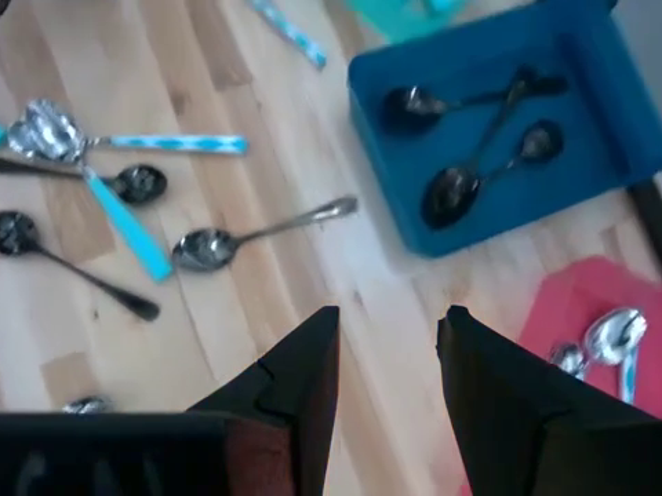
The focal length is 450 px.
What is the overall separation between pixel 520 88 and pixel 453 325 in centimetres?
43.6

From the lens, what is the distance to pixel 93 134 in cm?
42.0

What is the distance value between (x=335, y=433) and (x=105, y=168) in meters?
0.32

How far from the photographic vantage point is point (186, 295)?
1.327ft

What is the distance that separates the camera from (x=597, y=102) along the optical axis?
0.44 metres

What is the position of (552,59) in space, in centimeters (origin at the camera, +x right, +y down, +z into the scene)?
(23.2, -19.7, 45.9)

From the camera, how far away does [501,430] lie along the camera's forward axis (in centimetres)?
7.1

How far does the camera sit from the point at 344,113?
440 millimetres

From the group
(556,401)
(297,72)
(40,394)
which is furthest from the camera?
(297,72)

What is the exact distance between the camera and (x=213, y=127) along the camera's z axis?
0.43 meters

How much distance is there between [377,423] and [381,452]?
2.5 cm

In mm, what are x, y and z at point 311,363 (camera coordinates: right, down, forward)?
(-3, 19, 75)

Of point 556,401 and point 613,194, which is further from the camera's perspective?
point 613,194

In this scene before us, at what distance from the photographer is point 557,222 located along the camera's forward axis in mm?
437

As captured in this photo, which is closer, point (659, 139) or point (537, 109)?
point (659, 139)

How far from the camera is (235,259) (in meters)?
0.41

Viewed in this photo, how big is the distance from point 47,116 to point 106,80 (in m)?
0.07
